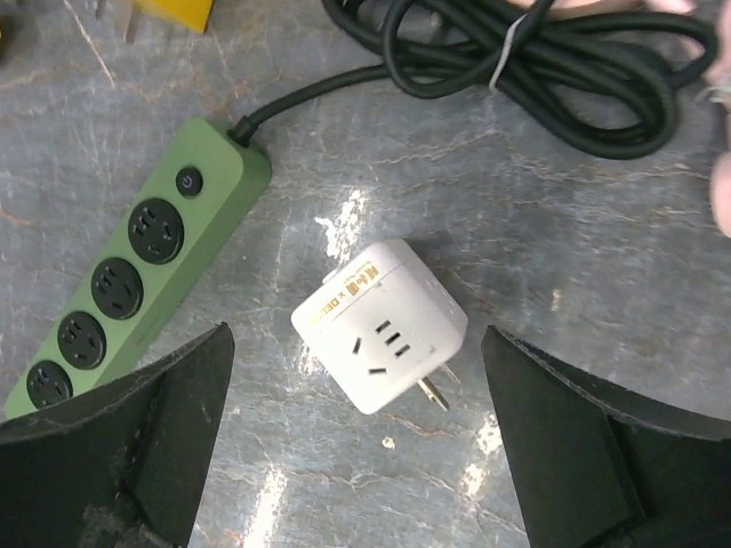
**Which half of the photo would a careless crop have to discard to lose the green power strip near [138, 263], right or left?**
left

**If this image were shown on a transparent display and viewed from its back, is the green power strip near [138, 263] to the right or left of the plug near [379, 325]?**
right

